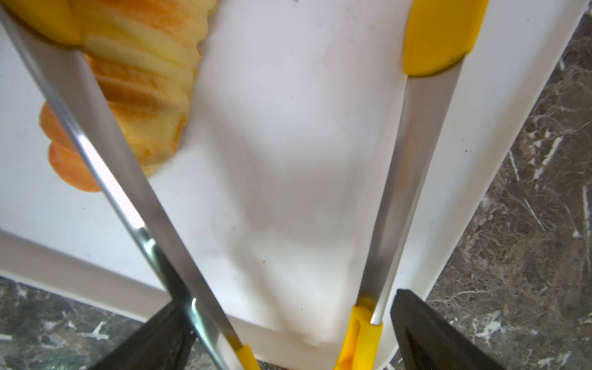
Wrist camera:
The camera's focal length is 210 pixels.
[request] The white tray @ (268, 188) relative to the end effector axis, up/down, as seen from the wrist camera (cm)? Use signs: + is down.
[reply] -3
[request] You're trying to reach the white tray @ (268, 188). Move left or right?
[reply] left
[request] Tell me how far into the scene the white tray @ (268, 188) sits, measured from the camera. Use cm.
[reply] 12
